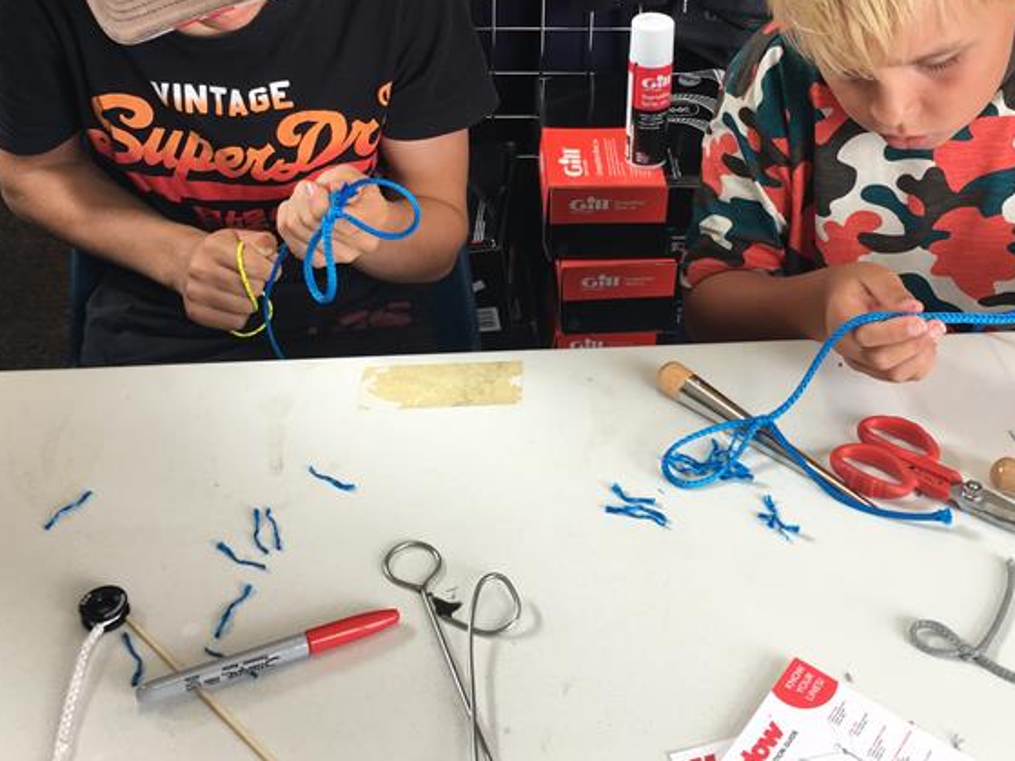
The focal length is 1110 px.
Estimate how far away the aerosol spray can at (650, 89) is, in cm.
169.8
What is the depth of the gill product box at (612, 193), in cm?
177.1
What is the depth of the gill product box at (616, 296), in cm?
181.3
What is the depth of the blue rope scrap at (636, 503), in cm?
84.6
